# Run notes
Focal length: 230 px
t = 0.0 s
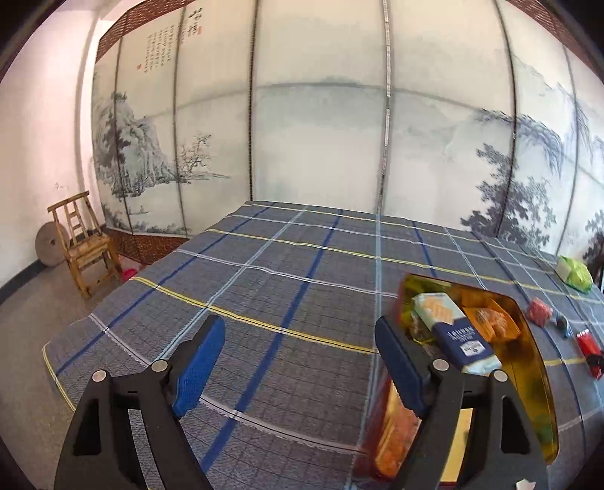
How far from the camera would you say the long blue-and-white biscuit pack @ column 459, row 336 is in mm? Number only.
179

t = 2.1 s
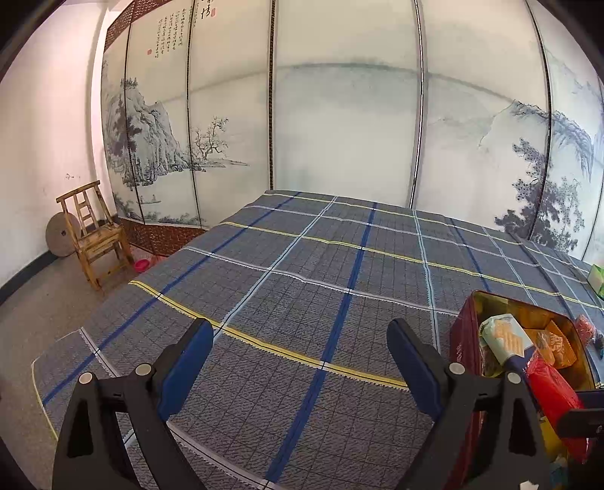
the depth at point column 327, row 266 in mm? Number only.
313

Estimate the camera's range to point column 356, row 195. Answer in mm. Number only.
739

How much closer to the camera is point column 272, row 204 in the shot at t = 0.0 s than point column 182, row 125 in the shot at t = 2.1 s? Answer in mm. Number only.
188

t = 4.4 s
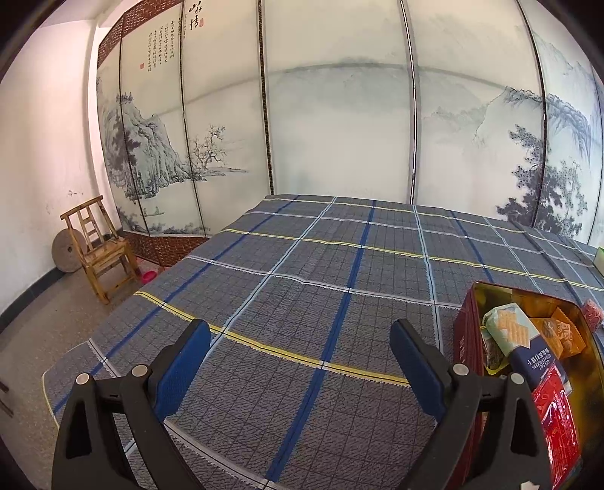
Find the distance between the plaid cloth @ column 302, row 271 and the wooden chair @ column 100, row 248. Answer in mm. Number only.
1777

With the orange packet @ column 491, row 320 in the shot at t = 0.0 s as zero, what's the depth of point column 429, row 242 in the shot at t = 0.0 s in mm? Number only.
276

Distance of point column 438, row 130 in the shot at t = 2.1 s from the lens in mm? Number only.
537

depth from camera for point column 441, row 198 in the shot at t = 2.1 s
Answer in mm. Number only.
634

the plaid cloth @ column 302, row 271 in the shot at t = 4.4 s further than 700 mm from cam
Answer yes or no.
no

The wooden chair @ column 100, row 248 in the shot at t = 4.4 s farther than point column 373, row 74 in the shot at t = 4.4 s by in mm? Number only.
742

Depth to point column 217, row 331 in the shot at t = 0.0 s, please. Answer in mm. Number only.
99

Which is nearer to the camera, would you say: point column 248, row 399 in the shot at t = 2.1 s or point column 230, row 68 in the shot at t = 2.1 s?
point column 248, row 399 in the shot at t = 2.1 s

